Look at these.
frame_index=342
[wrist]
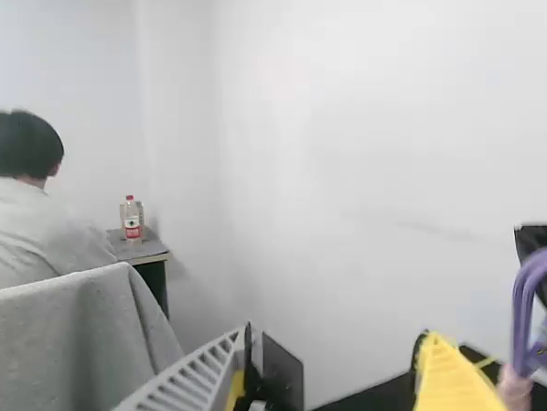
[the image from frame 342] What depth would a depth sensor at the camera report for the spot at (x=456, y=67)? 82.2 centimeters
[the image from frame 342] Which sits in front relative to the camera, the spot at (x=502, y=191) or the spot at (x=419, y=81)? the spot at (x=502, y=191)
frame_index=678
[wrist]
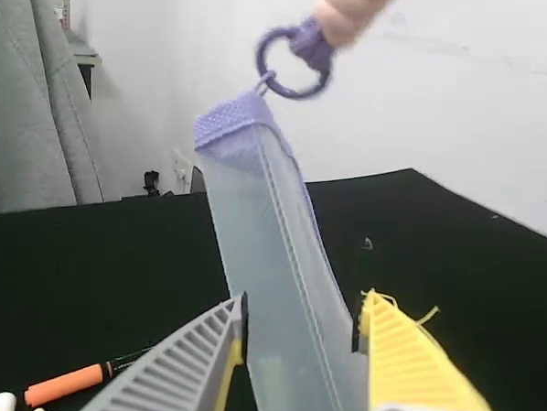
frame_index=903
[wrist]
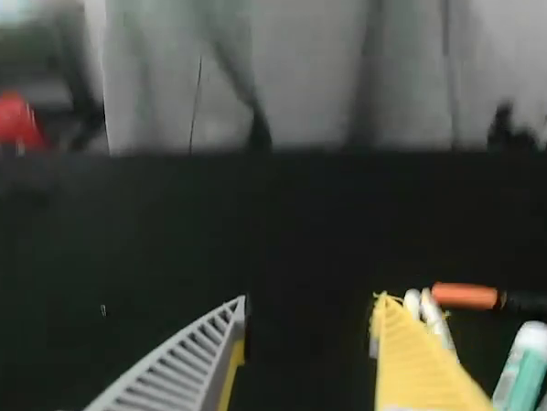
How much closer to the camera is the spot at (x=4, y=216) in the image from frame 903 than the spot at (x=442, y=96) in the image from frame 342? 37.7 centimeters
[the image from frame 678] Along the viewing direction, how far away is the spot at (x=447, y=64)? 74.0 centimeters
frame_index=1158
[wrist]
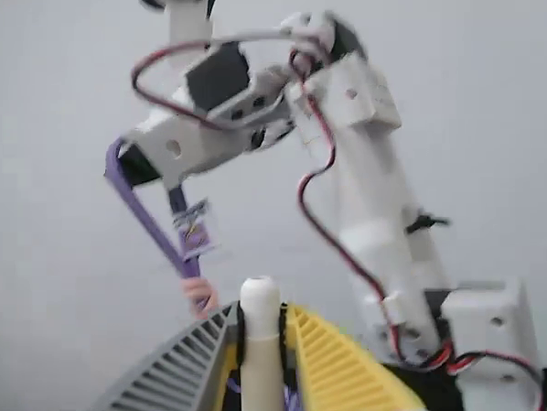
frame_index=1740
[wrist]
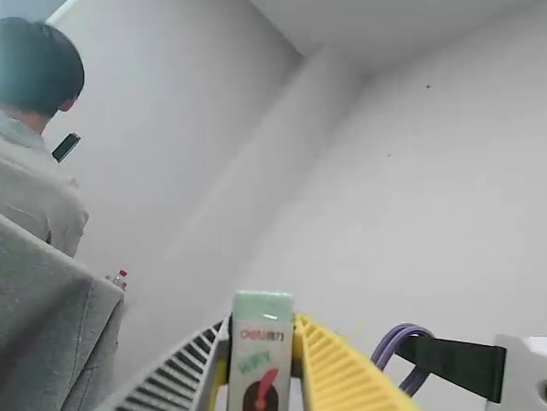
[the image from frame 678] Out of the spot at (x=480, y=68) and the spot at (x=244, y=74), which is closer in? the spot at (x=480, y=68)
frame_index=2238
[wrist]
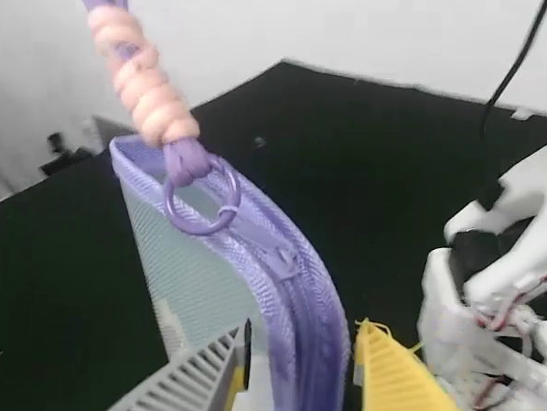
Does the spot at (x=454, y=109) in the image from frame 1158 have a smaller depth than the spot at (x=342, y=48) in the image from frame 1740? yep
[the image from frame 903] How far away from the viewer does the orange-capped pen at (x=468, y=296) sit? 32.9 centimeters
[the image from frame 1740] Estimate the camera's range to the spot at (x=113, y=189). 184.1 centimeters
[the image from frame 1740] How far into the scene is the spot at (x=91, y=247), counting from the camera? 177.0 centimeters
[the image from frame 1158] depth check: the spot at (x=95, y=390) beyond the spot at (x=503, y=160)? yep
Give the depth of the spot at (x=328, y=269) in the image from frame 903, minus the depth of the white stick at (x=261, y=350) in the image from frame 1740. 23.9 centimeters
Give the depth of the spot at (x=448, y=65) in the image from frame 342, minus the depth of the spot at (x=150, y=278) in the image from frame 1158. -23.5 centimeters
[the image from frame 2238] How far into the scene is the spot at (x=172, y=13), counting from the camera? 112.5 centimeters
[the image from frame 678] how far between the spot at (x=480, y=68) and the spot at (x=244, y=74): 77.4 centimeters
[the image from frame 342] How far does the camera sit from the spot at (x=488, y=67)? 76.3 centimeters
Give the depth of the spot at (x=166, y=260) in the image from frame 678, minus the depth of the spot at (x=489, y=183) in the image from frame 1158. -30.2 centimeters
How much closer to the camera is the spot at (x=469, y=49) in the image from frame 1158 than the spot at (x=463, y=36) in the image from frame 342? 12.2 centimeters
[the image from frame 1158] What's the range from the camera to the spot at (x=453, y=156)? 70.7 centimeters
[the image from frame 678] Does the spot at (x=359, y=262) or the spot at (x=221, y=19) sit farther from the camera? the spot at (x=221, y=19)
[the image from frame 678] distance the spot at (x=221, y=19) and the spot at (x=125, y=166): 78.9 centimeters
